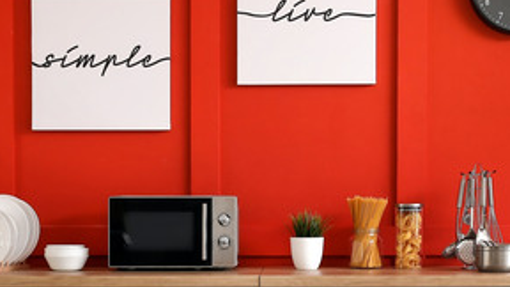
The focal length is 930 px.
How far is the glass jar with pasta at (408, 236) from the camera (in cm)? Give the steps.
Opposite edges: (409, 203), (408, 269)
True span ≈ 23.3 cm
Span in pixels = sqrt((409 - 408)^2 + (269 - 203)^2) = 66 px
Depth = focal length * true span / span in pixels = 930 * 23.3 / 66 = 328.3 cm
